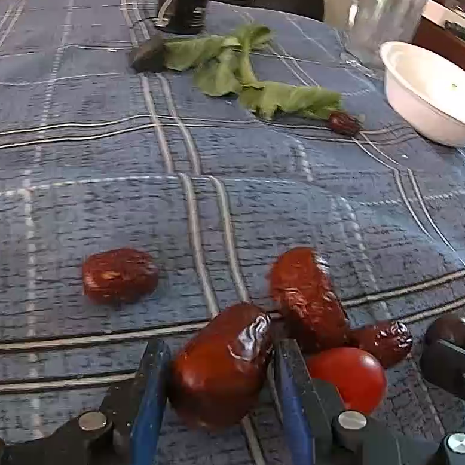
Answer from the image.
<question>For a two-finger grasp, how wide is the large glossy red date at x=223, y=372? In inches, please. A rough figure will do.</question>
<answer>roughly 1 in</answer>
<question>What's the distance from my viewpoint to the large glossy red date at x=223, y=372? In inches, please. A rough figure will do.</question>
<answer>Around 4 in.</answer>
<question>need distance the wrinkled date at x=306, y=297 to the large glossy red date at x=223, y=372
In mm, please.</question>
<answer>About 47 mm.</answer>
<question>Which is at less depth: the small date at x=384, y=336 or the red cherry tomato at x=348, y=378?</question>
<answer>The red cherry tomato is closest.</answer>
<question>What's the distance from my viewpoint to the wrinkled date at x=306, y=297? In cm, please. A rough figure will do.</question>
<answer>Roughly 13 cm from the viewpoint.</answer>
